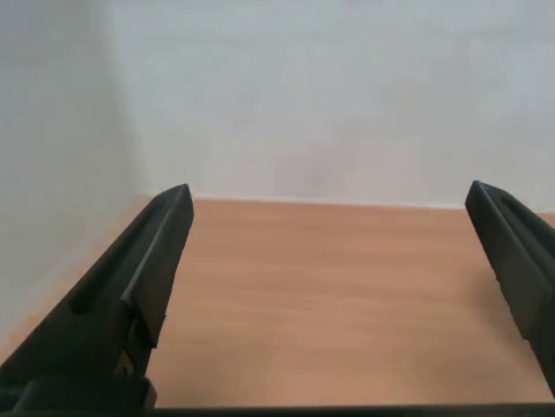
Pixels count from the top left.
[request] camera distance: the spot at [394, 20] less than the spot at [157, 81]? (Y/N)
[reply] Y.
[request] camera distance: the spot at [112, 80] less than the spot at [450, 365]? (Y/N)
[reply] N.
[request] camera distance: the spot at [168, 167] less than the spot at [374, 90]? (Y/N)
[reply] N.
